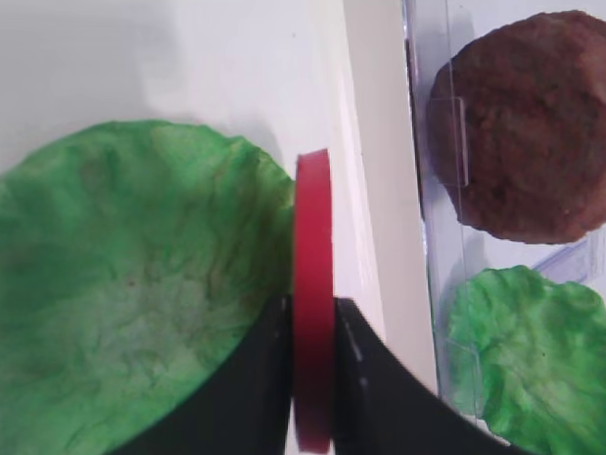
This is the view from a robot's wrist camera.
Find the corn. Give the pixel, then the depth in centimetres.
I can't spot any corn.
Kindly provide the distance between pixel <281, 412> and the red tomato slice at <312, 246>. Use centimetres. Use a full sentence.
The direct distance between pixel <281, 412> and the red tomato slice at <312, 246> works out to 3.3 centimeters.
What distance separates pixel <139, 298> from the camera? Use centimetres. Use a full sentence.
Pixel <139, 298> appears at a camera distance of 14.4 centimeters.
